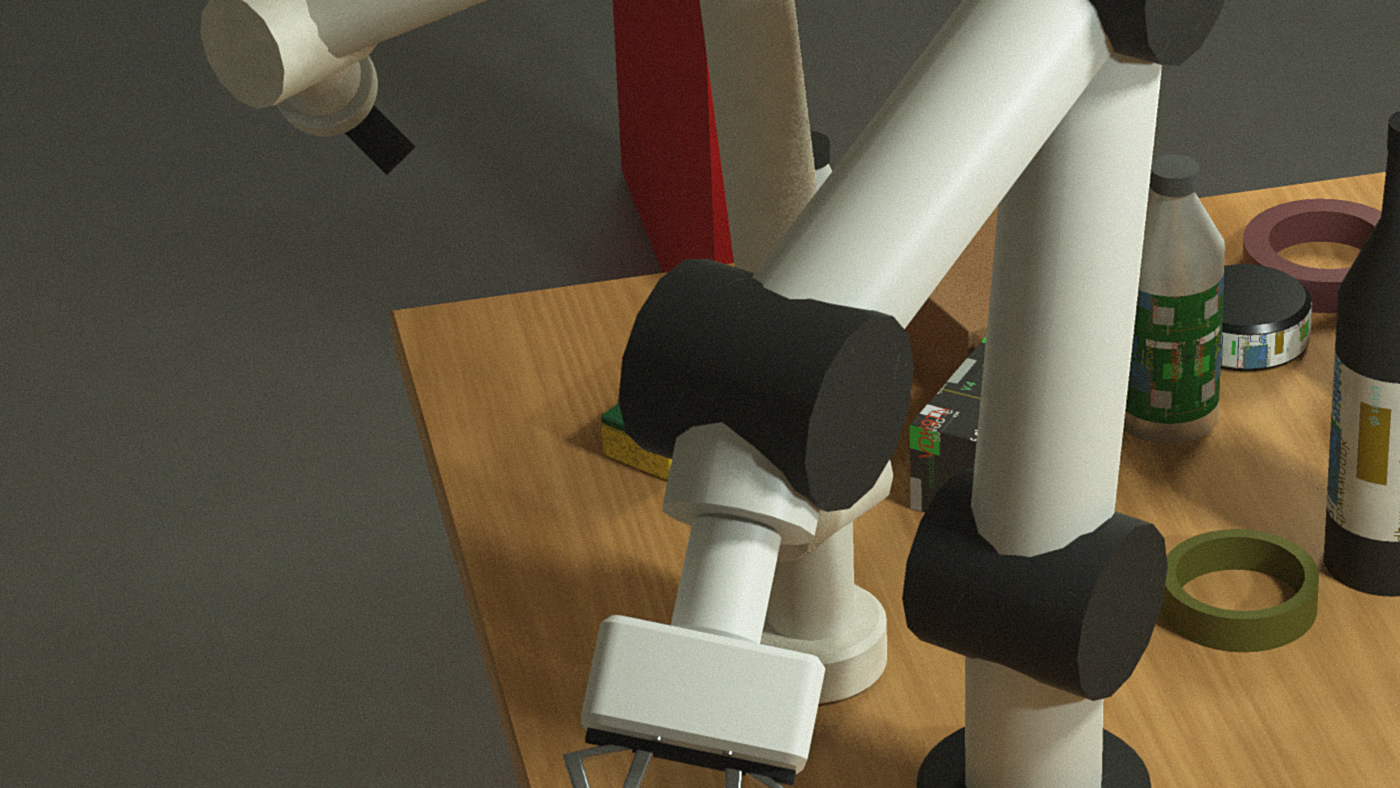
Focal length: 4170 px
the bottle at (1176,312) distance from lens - 2.57 metres
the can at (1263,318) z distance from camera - 2.68 metres
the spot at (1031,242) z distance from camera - 2.10 metres
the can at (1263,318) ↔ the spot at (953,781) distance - 0.52 metres
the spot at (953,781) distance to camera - 2.29 metres
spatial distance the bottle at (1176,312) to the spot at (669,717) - 0.73 metres
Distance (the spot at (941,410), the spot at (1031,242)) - 0.46 metres
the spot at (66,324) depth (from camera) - 4.07 metres
